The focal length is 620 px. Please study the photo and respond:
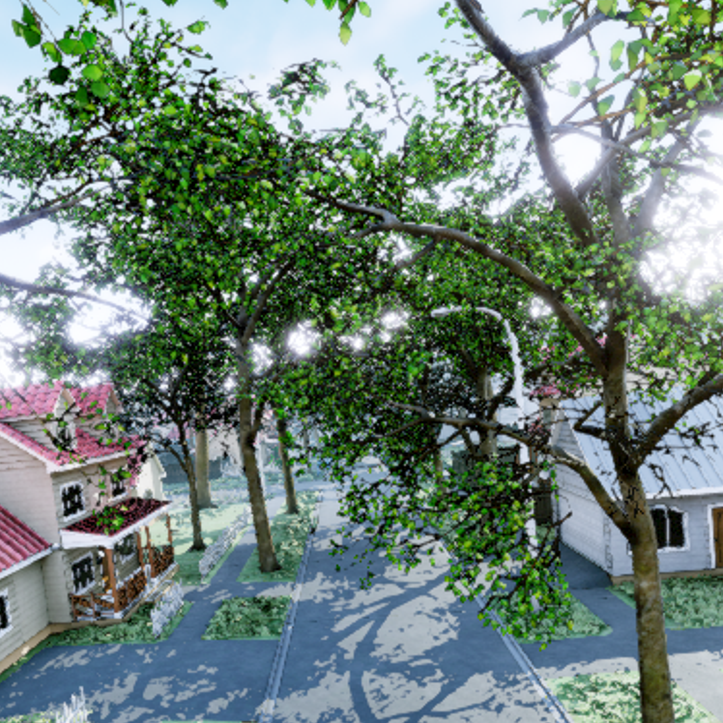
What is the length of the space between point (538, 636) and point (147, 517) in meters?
19.9

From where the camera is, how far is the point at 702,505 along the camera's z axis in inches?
898

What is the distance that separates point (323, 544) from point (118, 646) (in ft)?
50.3

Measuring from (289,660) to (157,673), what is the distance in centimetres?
402

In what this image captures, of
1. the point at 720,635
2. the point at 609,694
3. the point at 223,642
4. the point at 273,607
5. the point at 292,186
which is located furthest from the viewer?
the point at 273,607

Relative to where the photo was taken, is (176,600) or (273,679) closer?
(273,679)

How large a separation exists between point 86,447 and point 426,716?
17.3m

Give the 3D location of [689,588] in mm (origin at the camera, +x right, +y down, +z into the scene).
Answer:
(10521, 7639, 21424)

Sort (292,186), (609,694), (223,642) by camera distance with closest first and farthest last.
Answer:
(292,186) → (609,694) → (223,642)

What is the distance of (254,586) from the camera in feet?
83.2

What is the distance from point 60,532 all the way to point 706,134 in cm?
2167

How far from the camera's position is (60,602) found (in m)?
20.6

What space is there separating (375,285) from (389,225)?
1569 mm

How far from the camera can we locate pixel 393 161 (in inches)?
773

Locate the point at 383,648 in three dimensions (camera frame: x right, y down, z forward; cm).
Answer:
(64, 884, 1818)

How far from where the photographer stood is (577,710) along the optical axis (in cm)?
1419

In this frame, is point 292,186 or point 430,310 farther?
point 430,310

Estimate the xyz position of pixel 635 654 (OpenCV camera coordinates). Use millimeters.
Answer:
(7126, 7887, 16830)

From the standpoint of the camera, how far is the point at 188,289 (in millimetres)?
23829

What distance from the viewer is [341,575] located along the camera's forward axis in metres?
26.6

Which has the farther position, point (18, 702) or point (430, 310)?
point (430, 310)

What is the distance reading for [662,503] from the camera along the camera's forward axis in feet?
74.7

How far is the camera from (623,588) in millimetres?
21905
